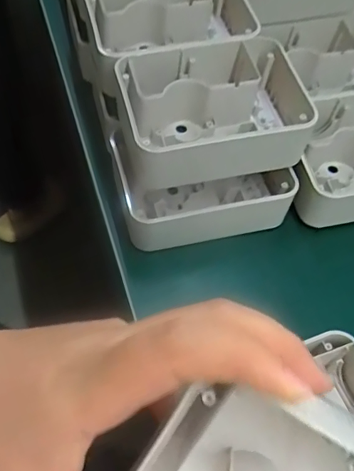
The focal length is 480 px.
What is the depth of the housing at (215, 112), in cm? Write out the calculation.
Endpoints: (121, 129), (310, 98)
Physical span ≈ 14.1 cm
Apparent span = √((310 − 121)² + (129 − 98)²) = 192 px
Distance from the camera = focal length × physical span / apparent span = 480 × 14.1 / 192 = 35.2 cm
